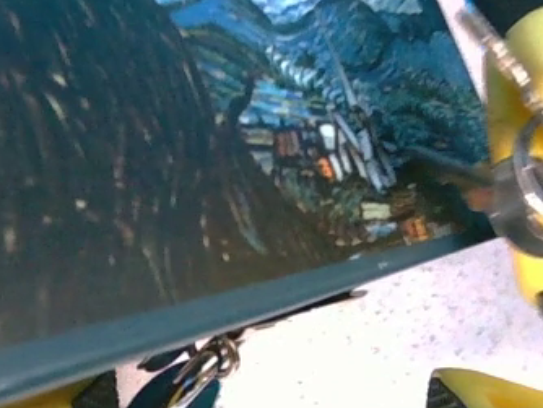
Ranking point [509, 293] and point [524, 228] by depth, the farther comes out as point [509, 293].
The distance between the lens and the key at [525, 80] is 0.077 metres.
Going straight from point [425, 311] to point [509, 293] covers 0.111 metres.
The distance between the lens and point [417, 322] is 0.250 metres.
